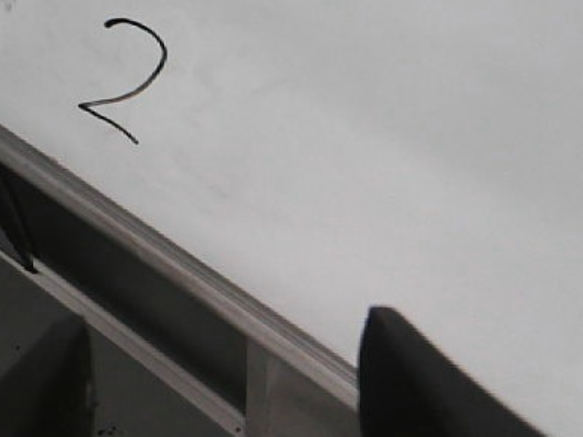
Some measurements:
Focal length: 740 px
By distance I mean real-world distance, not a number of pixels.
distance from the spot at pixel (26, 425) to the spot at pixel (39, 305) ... 1234 millimeters
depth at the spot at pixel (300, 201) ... 334 millimeters
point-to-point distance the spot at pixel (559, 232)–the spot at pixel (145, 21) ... 202 millimeters
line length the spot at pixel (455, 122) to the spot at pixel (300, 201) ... 80 millimeters
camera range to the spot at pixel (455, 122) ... 289 millimeters
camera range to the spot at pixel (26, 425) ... 81 millimeters
